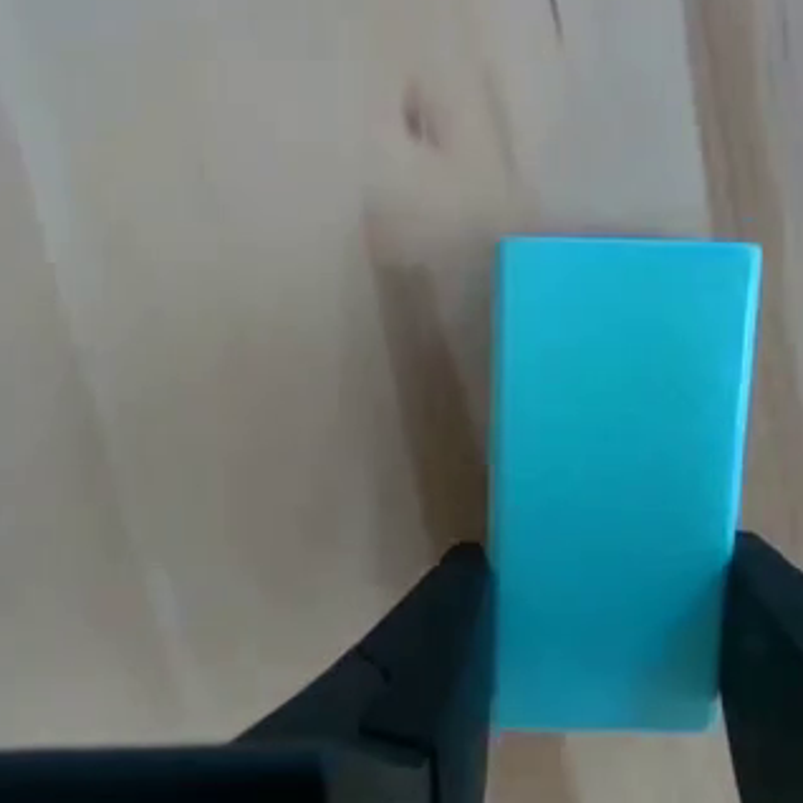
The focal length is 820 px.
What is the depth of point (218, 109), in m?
0.10
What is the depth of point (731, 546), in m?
0.09
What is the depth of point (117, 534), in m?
0.12
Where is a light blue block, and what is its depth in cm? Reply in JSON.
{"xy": [627, 311], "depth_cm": 8.9}
